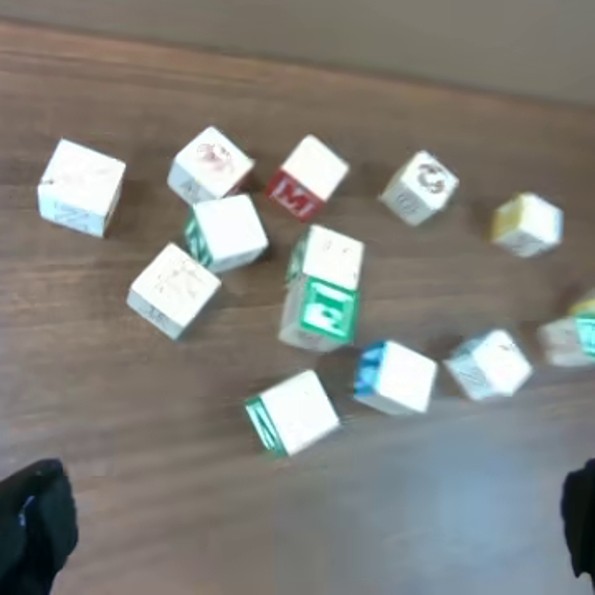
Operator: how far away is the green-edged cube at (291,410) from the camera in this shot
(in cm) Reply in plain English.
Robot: The estimated depth of the green-edged cube at (291,410) from the camera is 25.9 centimeters.
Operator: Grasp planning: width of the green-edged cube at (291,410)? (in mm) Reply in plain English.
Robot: Measured across, the green-edged cube at (291,410) comes to 40 millimeters.
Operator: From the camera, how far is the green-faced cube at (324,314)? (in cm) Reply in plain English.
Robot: The green-faced cube at (324,314) has a depth from the camera of 28.0 centimeters.
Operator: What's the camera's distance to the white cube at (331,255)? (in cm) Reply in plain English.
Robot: From the viewpoint of this photo, the white cube at (331,255) is 29.3 centimeters away.
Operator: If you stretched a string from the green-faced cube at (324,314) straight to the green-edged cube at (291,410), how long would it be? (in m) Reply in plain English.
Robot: In the real scene, the green-faced cube at (324,314) and the green-edged cube at (291,410) are separated by 0.053 meters, point to point.
